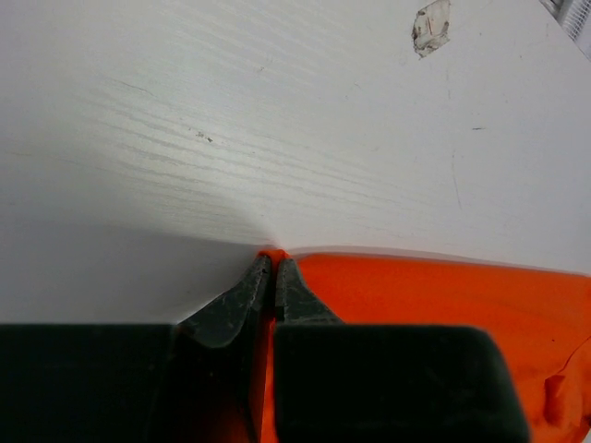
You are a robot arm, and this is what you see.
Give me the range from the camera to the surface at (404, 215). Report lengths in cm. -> 19.4 centimeters
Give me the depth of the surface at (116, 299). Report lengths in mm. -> 123 millimeters
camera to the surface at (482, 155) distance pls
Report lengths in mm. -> 220 millimeters
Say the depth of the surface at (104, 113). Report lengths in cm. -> 10.8 centimeters
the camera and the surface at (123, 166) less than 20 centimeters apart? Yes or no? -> Yes
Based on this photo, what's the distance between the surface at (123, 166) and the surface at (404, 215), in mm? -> 141 millimeters
